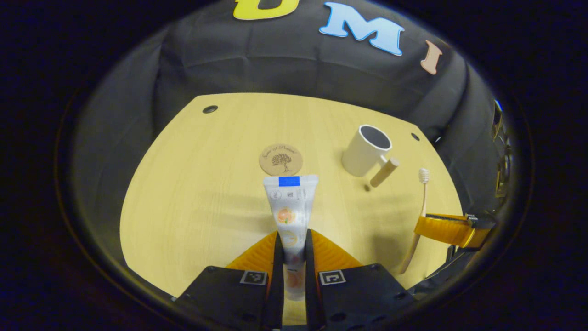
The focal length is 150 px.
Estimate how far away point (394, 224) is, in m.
0.277
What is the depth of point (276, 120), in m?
0.479
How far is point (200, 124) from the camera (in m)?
0.415
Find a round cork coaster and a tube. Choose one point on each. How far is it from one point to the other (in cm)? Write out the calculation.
Round cork coaster: pixel (280, 157), depth ≈ 36.7 cm
Tube: pixel (288, 190), depth ≈ 9.4 cm
Gap across the image ≈ 5.5 cm
Depth gap = 36.7 − 9.4 = 27.3 cm
Straight-line distance = √(gap across the image² + depth gap²) = √(5.5² + 27.3²) = 27.8 cm
